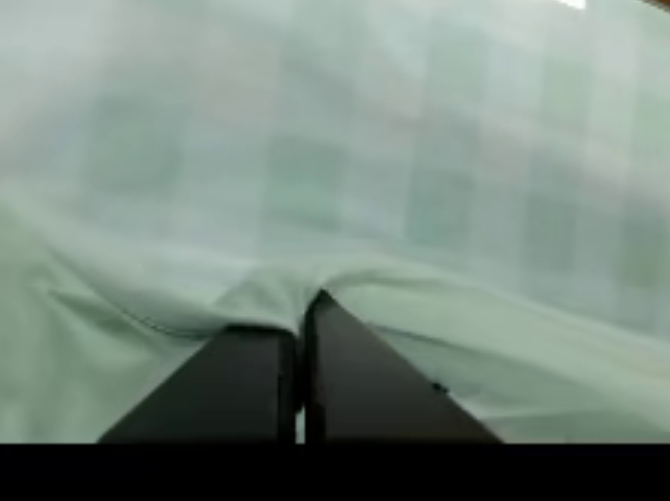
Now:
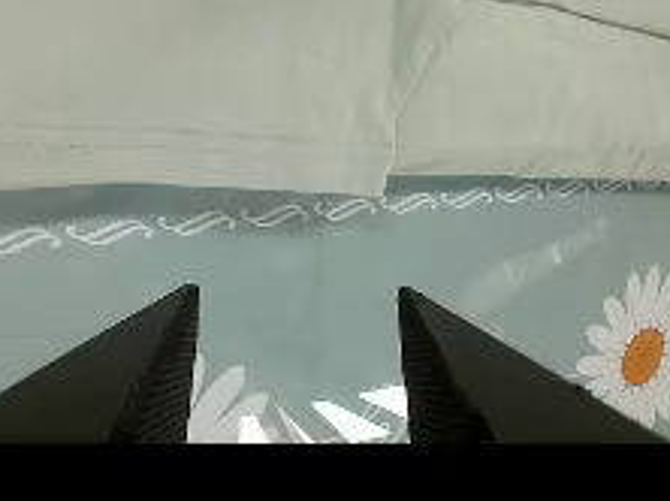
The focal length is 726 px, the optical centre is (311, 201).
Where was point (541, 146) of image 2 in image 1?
out of view
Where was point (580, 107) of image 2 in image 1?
out of view
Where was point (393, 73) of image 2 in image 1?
out of view
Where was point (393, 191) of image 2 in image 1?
out of view
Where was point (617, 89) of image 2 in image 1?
out of view
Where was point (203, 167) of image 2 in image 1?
out of view
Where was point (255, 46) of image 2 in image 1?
out of view
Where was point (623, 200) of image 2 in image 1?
out of view
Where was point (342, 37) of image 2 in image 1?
out of view
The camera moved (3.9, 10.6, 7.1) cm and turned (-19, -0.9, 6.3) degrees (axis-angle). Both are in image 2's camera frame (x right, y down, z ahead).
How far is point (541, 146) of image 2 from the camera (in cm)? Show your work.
Match in image 1: out of view, so can't triangulate
Estimated depth: about 37.3 cm
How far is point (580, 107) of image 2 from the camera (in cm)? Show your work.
Match in image 1: out of view, so can't triangulate
Estimated depth: about 37.9 cm
